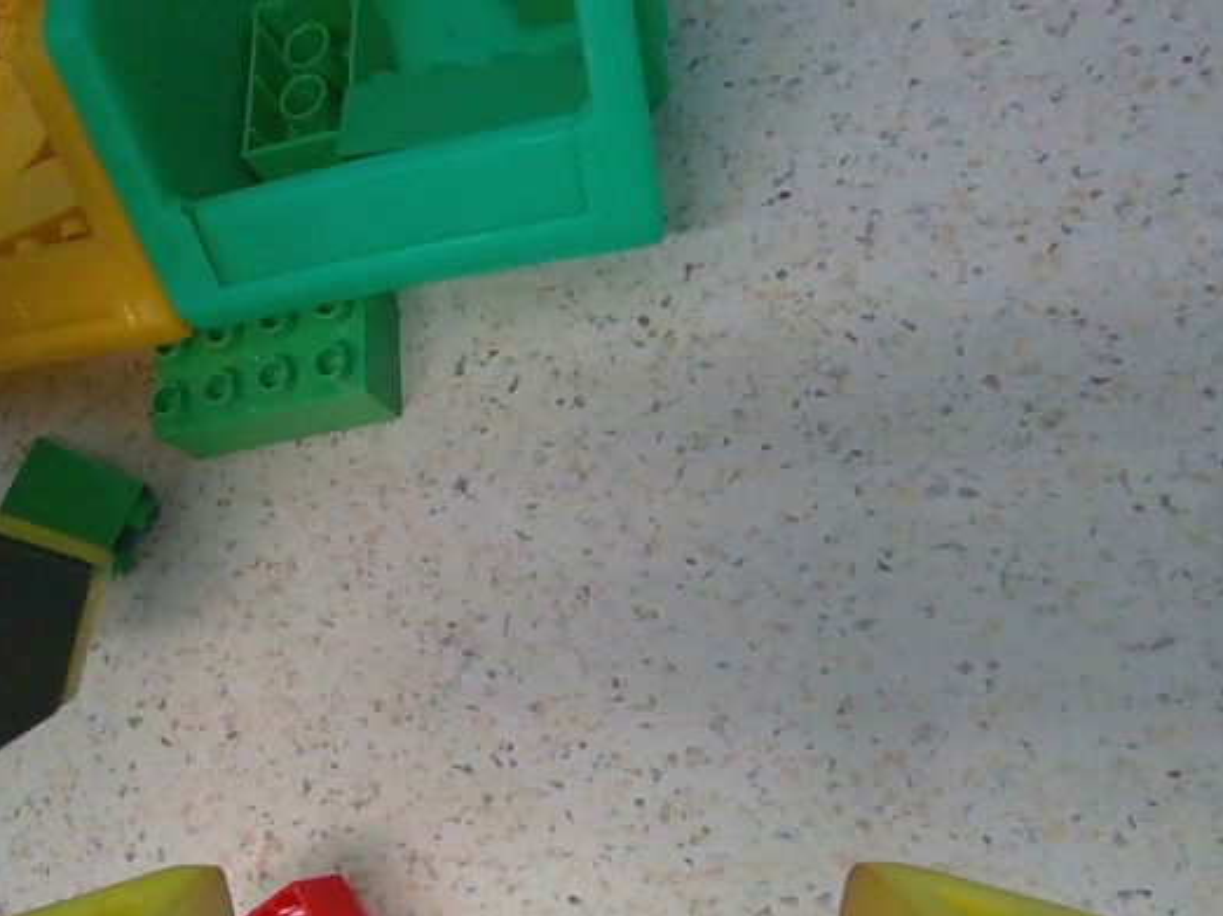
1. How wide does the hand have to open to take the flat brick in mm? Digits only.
31
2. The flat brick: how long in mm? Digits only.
66
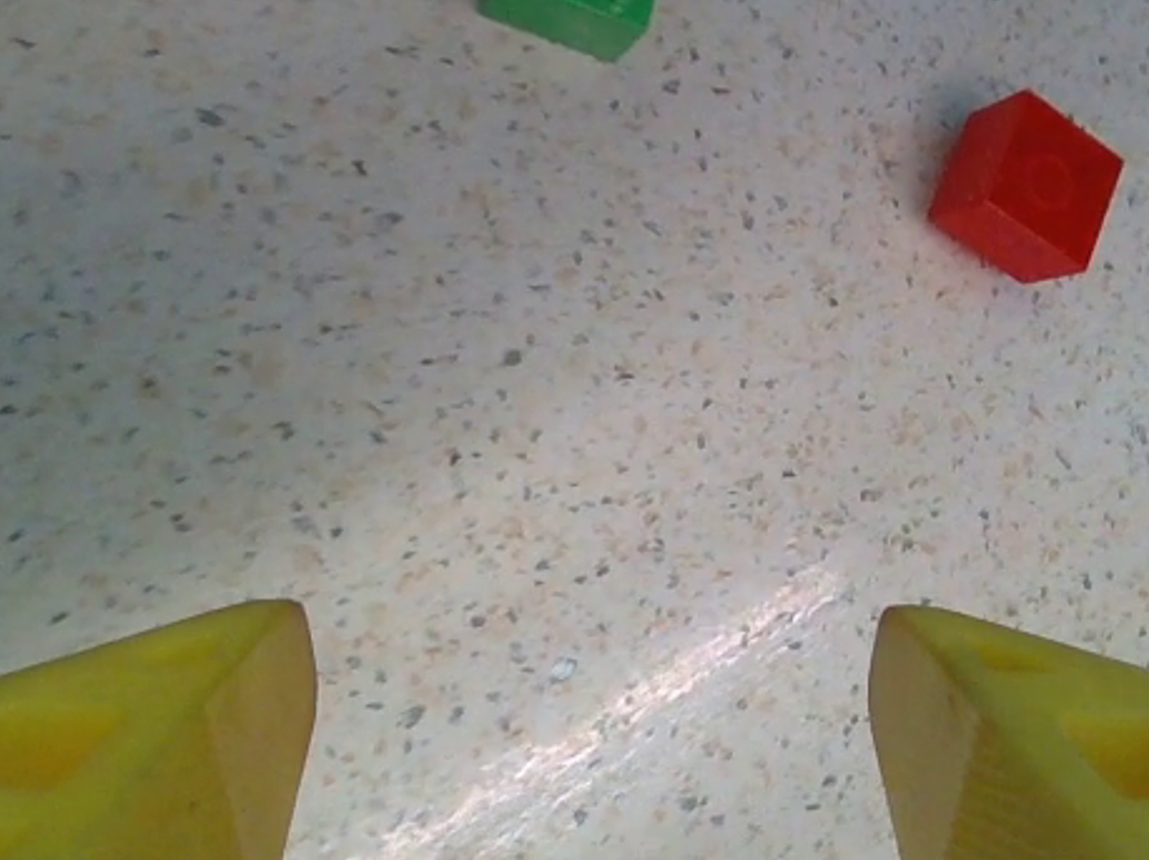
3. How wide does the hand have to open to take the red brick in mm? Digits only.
38
